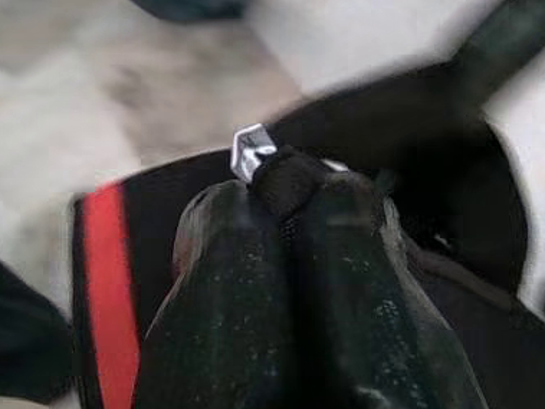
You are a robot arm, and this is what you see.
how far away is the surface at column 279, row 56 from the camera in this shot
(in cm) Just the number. 103.3
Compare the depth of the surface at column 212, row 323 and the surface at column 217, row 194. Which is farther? surface at column 217, row 194
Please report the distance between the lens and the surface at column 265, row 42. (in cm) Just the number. 104.6
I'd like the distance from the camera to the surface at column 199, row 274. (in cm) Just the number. 6.7
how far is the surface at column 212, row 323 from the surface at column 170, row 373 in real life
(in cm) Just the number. 0.6
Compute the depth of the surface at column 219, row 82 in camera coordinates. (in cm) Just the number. 103.3
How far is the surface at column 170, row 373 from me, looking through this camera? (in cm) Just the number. 5.9
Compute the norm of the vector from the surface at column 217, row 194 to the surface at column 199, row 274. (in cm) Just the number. 2.0
